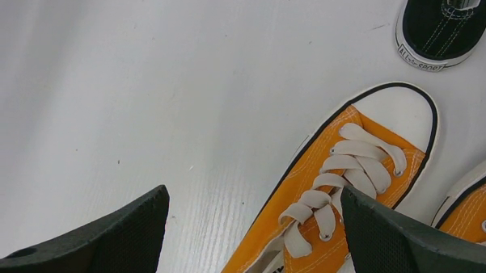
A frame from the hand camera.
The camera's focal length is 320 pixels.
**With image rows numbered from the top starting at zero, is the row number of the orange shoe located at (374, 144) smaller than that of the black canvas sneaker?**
no

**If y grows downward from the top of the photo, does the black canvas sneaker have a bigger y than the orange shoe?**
no

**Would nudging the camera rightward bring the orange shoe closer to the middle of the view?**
yes

